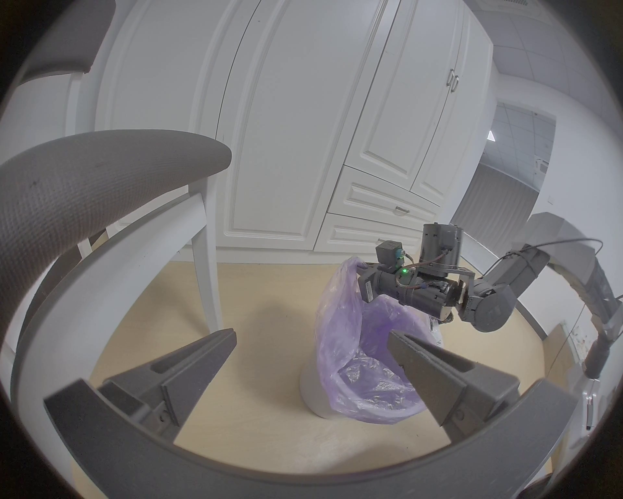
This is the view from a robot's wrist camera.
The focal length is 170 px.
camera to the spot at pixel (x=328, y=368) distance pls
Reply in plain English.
The camera is separated from the spot at pixel (x=328, y=368) by 0.178 m.
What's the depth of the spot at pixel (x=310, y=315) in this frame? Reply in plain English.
The camera is separated from the spot at pixel (x=310, y=315) by 0.540 m.
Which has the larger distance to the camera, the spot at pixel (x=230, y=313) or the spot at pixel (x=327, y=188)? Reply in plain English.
Between the spot at pixel (x=327, y=188) and the spot at pixel (x=230, y=313), the one that lies farther from the camera is the spot at pixel (x=327, y=188).
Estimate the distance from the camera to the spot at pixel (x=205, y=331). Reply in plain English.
The spot at pixel (x=205, y=331) lies at roughly 0.380 m from the camera.
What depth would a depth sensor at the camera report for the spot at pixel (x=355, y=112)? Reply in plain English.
The photo places the spot at pixel (x=355, y=112) at a depth of 0.429 m.
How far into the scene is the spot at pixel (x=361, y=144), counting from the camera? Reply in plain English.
The camera sees the spot at pixel (x=361, y=144) at a depth of 0.504 m.
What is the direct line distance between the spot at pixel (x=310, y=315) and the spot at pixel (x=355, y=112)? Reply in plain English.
The spot at pixel (x=310, y=315) and the spot at pixel (x=355, y=112) are 0.676 m apart.
